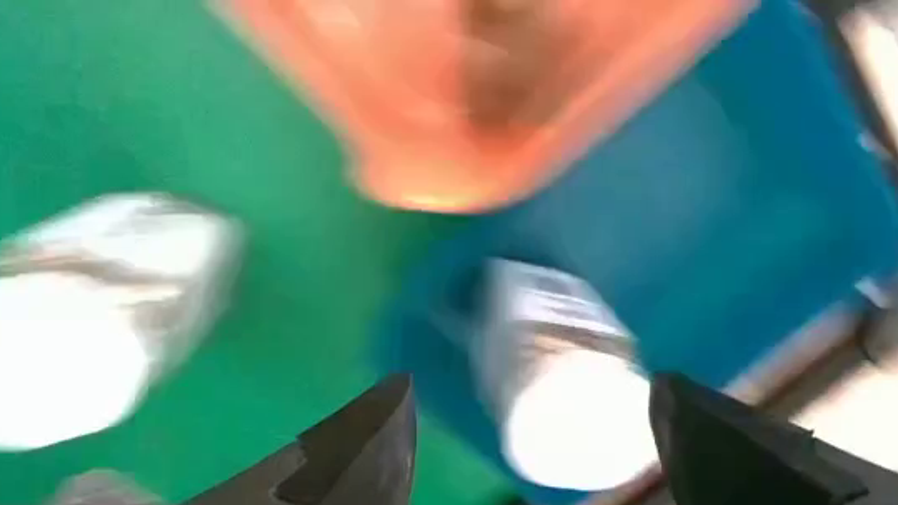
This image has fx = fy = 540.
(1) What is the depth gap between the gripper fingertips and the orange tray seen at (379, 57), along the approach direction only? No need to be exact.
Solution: Close to 14 cm.
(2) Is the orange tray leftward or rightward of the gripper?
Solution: Looks like left.
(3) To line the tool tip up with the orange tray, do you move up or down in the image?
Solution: Nudge it up.
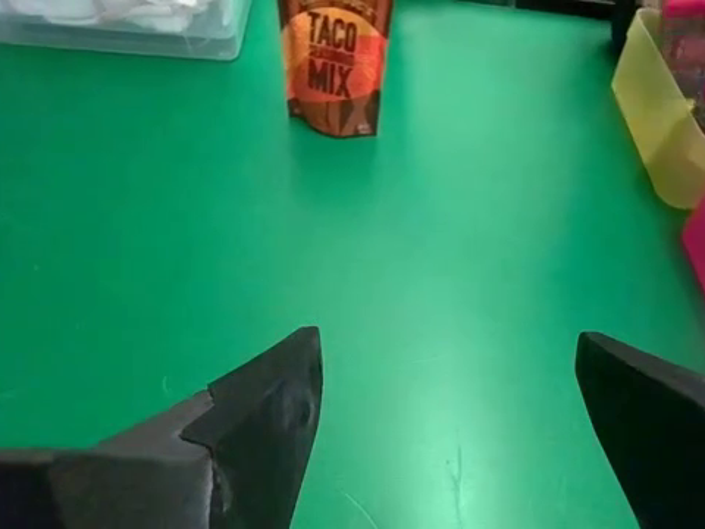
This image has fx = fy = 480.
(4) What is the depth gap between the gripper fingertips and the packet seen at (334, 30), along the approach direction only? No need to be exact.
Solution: Close to 25 cm.
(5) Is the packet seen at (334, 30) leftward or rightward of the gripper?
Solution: Looks like left.
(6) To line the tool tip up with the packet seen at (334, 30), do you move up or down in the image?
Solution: Nudge it up.
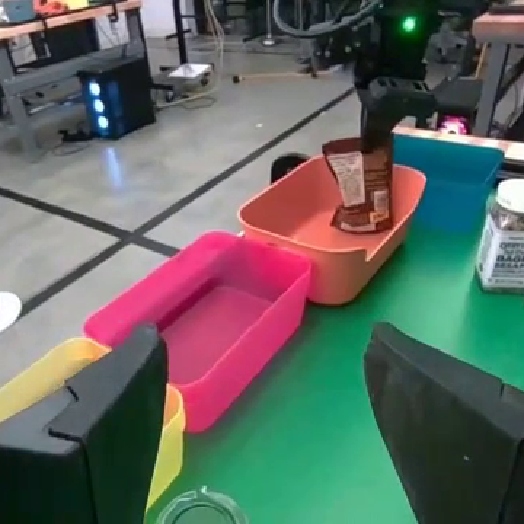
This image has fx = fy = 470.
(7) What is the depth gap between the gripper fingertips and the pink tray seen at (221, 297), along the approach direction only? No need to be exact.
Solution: Close to 37 cm.
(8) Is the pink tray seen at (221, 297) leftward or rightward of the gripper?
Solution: Looks like left.
